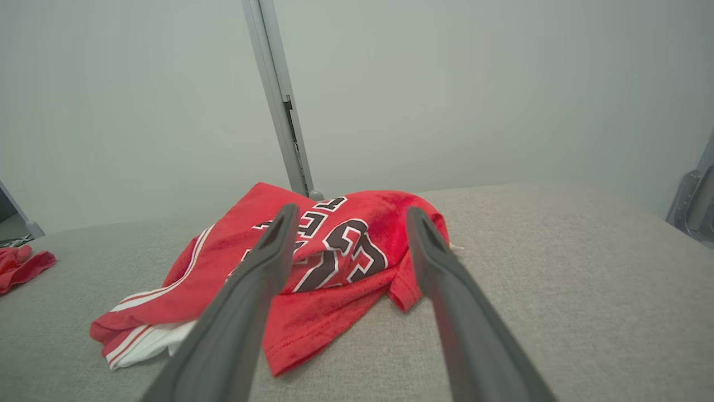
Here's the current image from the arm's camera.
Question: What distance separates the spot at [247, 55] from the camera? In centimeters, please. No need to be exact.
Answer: 61

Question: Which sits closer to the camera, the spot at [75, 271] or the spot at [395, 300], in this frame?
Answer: spot at [395, 300]

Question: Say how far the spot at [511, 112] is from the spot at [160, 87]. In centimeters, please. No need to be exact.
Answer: 84

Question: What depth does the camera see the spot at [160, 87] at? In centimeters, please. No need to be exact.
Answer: 65

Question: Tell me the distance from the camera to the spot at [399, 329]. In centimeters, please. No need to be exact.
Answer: 22

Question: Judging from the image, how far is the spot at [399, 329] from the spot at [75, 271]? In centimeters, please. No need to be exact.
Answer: 44

